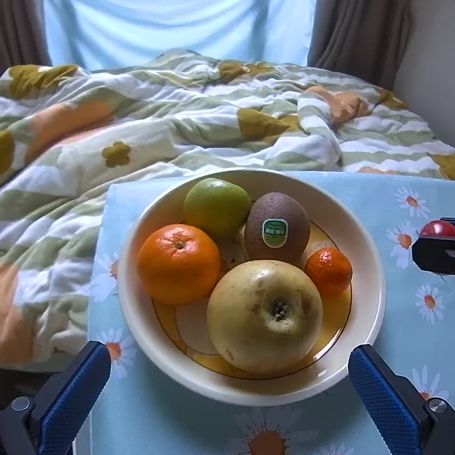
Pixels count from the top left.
In the camera's image, would moving the green fruit at pixel 217,207 straight to the right head it toward the tomato at pixel 441,229?
A: yes
B: no
Answer:
A: yes
Swinging the camera right or left: which one points it more at the tomato at pixel 441,229?
A: left
B: right
Answer:
B: right
If a marble started at the cream bowl at pixel 366,277 and rolled straight toward the right edge of the photo, would it cross the photo's centre line?
A: no
B: yes
Answer:
A: no
As a diptych made by cutting this image in two, which panel omits the small mandarin at pixel 329,271, left or right?
A: right
B: left
Answer:
B: left
